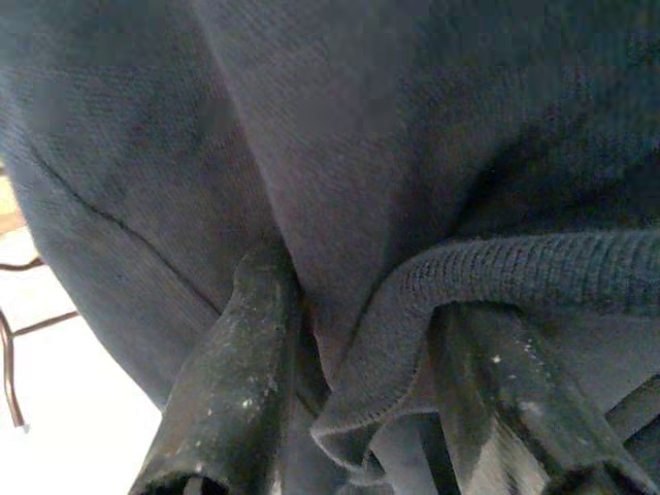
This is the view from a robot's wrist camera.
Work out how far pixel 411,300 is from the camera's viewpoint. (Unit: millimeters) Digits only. 73
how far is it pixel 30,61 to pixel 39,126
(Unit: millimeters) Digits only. 12
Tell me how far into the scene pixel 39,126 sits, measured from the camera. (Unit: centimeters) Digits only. 7.8
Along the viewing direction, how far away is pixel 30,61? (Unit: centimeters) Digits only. 7.2
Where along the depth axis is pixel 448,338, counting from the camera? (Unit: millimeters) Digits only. 72
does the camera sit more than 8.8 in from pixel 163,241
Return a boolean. False
